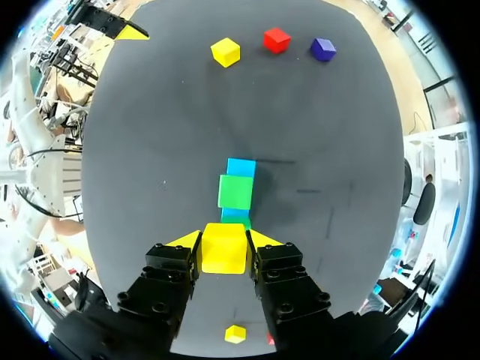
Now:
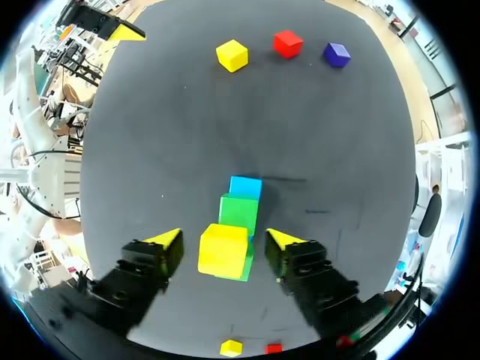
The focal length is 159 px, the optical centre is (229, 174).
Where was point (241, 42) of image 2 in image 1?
[234, 40]
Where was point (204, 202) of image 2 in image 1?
[203, 186]
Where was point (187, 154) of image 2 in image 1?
[186, 142]
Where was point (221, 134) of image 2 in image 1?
[217, 123]
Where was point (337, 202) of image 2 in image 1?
[326, 183]
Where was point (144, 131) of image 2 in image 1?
[144, 123]
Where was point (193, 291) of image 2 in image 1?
hidden
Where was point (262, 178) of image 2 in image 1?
[255, 160]
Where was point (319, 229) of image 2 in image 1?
[311, 207]
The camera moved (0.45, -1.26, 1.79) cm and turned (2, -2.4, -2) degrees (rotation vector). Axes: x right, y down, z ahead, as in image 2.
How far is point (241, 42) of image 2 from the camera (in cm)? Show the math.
Same point in image 1: (234, 40)
Lens distortion: too large to triangulate
Depth ≈ 18.2 cm
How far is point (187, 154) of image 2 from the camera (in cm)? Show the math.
Same point in image 1: (186, 142)
Lens distortion: small
With the camera's turn undone = (186, 142) rotated by (-2, 2.4, 2) degrees = (194, 147)
Shift in x = 194 − 187 = 7 px, too small to triangulate
Depth ≈ 18.7 cm
